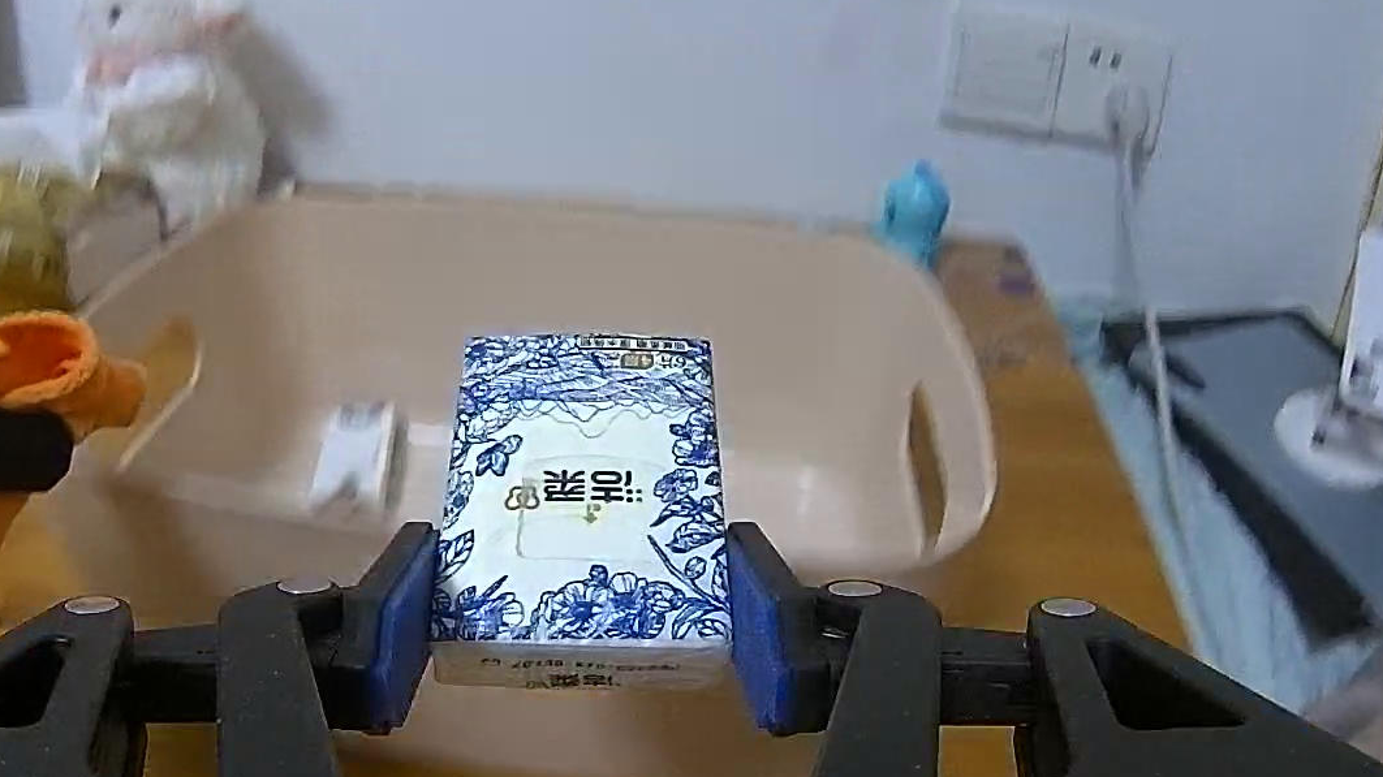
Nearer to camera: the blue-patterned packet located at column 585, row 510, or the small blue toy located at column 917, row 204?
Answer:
The blue-patterned packet.
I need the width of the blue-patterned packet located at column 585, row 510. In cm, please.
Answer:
Approx. 4.1 cm.
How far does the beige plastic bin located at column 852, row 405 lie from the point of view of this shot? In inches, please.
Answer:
Approx. 15.7 in.
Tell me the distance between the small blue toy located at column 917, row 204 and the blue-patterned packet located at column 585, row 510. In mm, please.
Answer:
Approx. 533 mm.
